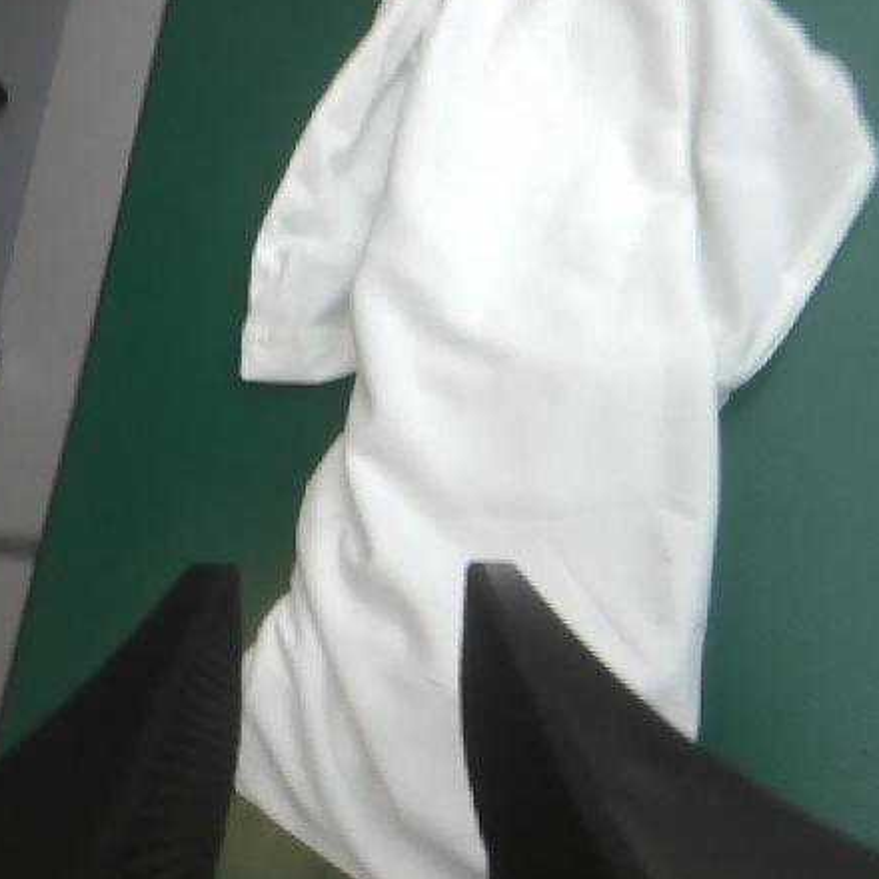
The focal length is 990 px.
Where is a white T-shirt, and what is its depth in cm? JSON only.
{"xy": [556, 342], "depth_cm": 37.8}
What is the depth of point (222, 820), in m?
0.108
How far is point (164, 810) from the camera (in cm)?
7.9
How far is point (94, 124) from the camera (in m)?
1.479
